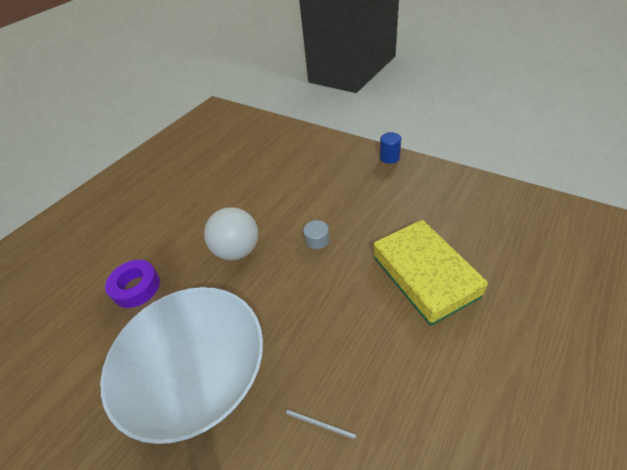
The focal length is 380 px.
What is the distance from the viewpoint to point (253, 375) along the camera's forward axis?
35.3 centimetres

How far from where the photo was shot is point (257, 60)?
2.54m

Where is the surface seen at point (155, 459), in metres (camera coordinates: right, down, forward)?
(-0.144, 0.204, 0.349)

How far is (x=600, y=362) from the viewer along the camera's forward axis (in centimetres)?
36.8

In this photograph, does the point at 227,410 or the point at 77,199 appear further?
the point at 77,199

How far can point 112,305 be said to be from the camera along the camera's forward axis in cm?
46.9

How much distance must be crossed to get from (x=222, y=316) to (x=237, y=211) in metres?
0.13

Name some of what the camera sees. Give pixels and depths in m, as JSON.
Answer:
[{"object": "cylinder", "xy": [390, 147], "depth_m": 0.576}, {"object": "sponge", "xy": [428, 271], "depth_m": 0.422}, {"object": "bowl", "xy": [181, 365], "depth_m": 0.403}]

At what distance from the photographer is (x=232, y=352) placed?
0.41 metres

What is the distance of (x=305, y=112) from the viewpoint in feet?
6.70

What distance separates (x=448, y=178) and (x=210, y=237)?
348 mm

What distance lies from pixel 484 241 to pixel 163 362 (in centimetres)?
40.0

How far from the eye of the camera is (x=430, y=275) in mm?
418

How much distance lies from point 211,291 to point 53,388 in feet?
0.62

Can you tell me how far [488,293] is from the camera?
1.410 ft

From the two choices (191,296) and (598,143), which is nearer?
(191,296)

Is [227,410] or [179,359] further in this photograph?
[179,359]

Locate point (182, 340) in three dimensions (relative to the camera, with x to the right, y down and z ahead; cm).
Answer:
(-14.4, 11.6, 42.3)
